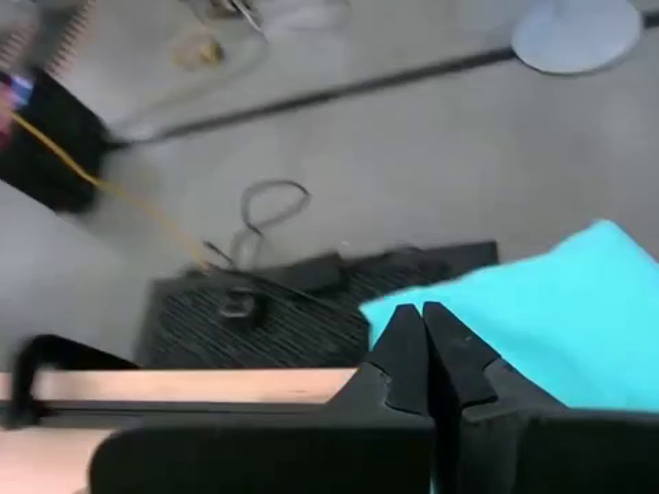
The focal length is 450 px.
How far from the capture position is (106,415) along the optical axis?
343 mm

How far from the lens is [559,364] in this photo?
0.21 metres

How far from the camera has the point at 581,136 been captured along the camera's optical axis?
1215mm

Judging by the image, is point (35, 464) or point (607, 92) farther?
point (607, 92)

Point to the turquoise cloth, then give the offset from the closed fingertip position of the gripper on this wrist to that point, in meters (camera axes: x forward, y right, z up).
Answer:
[569,323], offset (0.111, 0.104, -0.020)

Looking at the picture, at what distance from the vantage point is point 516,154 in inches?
49.70

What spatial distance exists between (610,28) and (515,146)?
544mm

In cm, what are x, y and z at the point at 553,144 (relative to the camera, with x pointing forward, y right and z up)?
(123.3, 65.2, 29.7)

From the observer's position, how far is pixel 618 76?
126.9 cm

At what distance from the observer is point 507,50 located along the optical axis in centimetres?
146.2

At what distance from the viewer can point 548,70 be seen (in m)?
1.36

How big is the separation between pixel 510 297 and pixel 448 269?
37.1 centimetres

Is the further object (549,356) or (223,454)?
(549,356)

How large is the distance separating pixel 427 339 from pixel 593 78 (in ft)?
5.07

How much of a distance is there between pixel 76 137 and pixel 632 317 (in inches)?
81.31

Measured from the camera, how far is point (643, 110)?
118.3 cm

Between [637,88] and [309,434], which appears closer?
[309,434]

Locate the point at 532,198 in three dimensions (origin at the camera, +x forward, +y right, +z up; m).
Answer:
(1.174, 0.557, 0.134)
